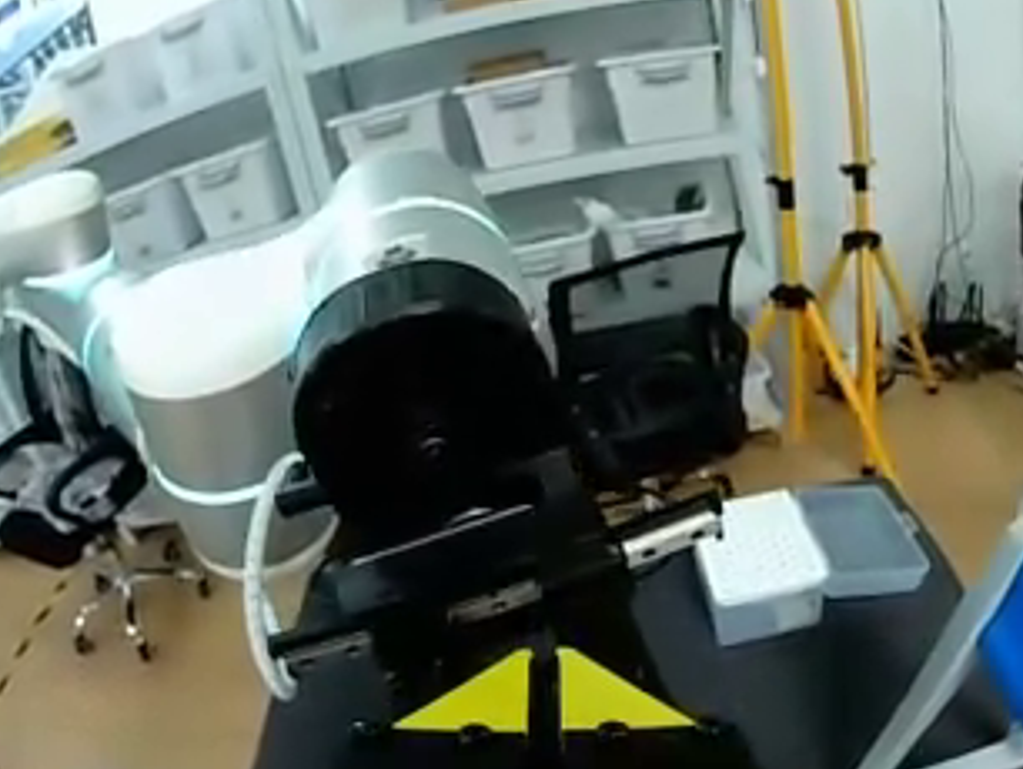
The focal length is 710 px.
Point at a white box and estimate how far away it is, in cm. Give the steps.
Location: (523, 122)
Edges: (477, 130), (572, 108)
Size in pixels = √((572 − 477)² + (130 − 108)²) = 98 px
Physical size ≈ 23.7 cm
Distance from the camera = focal length × physical size / size in pixels = 710 × 23.7 / 98 = 171.7 cm
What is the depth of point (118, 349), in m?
0.289
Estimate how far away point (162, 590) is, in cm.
201.8
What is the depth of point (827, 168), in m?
2.140
